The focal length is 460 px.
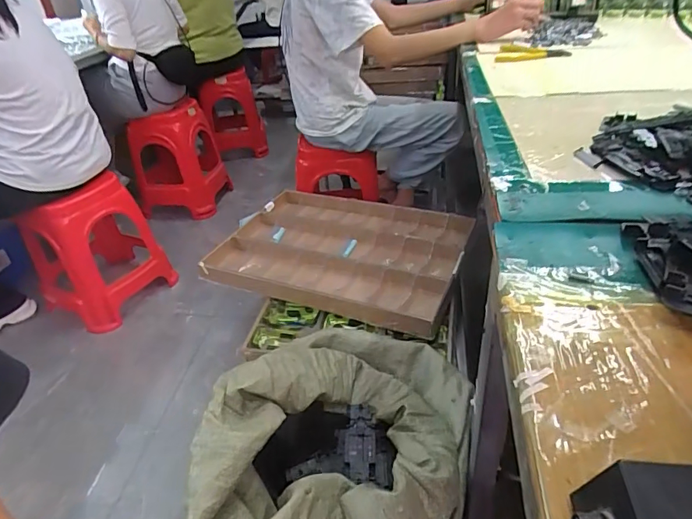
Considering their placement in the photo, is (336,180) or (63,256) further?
(336,180)

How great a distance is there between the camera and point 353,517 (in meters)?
0.527

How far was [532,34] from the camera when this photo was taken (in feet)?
3.632

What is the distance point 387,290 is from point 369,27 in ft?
2.239

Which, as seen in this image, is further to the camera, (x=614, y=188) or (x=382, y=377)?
(x=382, y=377)

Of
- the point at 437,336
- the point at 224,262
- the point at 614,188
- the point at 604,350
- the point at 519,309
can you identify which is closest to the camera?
the point at 604,350

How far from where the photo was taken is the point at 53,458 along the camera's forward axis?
46.46 inches

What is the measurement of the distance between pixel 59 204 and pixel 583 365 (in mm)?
1543

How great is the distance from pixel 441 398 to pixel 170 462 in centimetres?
77.9

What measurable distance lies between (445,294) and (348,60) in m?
0.763

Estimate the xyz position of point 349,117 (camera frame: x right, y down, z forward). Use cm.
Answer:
(1.2, -45.3, 146.7)

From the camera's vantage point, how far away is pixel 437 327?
3.353 ft

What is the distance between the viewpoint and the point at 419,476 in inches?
22.32

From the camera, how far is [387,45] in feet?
4.029

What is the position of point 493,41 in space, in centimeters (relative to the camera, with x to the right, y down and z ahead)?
(35.0, -52.0, 109.5)

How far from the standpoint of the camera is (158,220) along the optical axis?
6.972ft

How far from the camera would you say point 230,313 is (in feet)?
5.019

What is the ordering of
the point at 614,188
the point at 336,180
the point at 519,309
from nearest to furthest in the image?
the point at 519,309 → the point at 614,188 → the point at 336,180

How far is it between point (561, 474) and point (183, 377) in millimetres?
1289

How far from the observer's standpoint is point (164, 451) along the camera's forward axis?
1.179 meters

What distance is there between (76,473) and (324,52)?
1.329 metres

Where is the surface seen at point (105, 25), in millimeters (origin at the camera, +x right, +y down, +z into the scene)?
(-808, -786, 1545)

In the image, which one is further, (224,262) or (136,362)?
(136,362)
